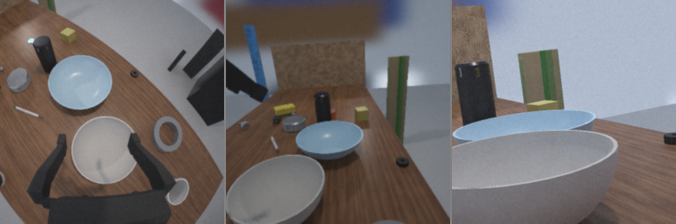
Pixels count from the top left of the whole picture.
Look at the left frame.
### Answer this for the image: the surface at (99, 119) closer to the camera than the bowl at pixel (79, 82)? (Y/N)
Y

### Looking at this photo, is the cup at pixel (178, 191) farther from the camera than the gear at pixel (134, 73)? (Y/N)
N

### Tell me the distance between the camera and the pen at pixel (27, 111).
~0.353 m

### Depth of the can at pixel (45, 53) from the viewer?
~0.319 m

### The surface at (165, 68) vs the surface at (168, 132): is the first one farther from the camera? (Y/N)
Y

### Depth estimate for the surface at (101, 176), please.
~0.316 m

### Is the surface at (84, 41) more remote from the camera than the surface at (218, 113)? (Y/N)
N

